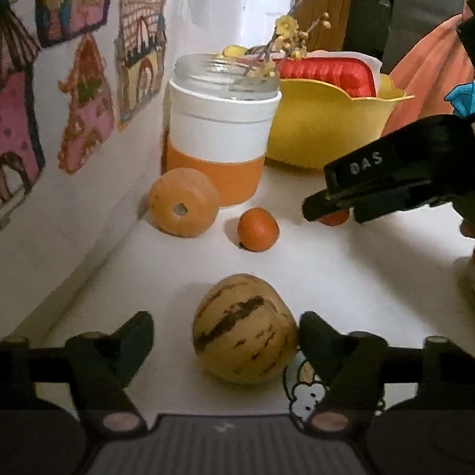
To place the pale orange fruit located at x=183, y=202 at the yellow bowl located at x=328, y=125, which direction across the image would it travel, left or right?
right
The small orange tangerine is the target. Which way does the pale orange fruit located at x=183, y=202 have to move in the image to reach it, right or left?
right
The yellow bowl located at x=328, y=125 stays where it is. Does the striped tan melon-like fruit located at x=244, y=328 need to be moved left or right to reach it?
right
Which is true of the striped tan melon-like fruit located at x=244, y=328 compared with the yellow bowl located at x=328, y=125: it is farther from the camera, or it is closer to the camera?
closer
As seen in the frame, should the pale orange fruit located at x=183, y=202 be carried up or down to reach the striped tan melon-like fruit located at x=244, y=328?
down
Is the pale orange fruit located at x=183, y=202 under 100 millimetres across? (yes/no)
yes
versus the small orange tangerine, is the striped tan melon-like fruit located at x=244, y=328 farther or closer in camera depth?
closer
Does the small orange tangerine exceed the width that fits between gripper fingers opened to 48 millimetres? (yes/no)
no
